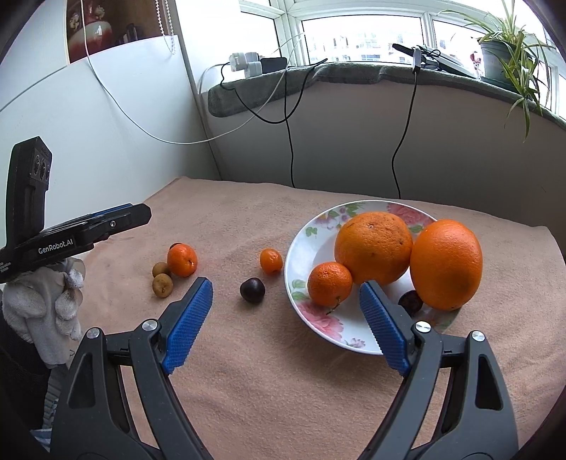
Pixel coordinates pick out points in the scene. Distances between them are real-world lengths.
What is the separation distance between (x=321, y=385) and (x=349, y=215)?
0.18 m

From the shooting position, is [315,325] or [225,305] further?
[225,305]

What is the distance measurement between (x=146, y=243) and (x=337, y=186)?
0.41 m

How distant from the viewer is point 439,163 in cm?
33.5

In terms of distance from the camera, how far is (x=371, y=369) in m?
0.13

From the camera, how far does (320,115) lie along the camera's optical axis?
0.39m

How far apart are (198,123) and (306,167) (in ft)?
1.09

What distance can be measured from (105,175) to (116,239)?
0.448 feet

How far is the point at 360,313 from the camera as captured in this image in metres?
0.17

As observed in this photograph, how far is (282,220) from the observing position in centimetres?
29.9

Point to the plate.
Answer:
[304,247]

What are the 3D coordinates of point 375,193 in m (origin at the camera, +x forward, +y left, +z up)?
(0.443, -0.199, 0.065)

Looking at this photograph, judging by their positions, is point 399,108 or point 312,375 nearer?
point 312,375

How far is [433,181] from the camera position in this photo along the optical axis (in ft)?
1.19

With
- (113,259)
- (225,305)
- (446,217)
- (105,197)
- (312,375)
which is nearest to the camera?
(312,375)

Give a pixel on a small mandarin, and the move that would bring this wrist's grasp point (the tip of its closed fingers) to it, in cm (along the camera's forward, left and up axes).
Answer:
[329, 284], offset (2.6, -3.3, -0.9)

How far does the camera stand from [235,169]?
59.3cm

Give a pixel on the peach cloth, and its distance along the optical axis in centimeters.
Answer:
(283, 389), 13.4 centimeters

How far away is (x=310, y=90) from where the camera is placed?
1.199ft

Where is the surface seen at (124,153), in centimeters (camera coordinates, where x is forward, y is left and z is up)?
(35.9, 34.6, 15.2)

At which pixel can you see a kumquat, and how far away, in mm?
[271, 261], 225 mm
